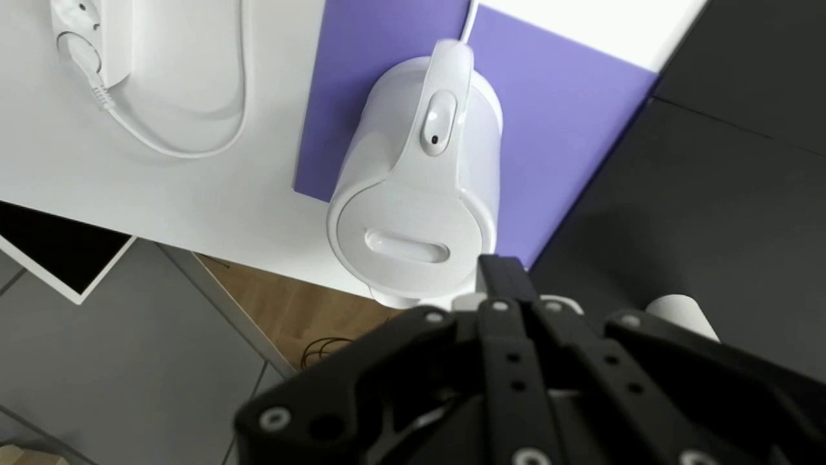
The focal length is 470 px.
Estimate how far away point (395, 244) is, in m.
0.341
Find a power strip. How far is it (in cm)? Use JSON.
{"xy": [111, 39], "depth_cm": 42.8}
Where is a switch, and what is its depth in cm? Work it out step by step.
Location: (439, 121)
Opposite edges: (430, 155), (447, 91)
Apparent size = sqrt((447 - 430)**2 + (155 - 91)**2) = 66 px
Physical size ~ 4.0 cm
Distance = focal length * physical size / apparent size = 470 * 4.0 / 66 = 28.5 cm
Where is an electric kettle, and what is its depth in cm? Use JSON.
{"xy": [416, 181], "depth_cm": 30.3}
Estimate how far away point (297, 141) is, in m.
0.508
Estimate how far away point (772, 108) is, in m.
0.414
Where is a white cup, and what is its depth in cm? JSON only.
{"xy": [677, 312], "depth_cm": 54.9}
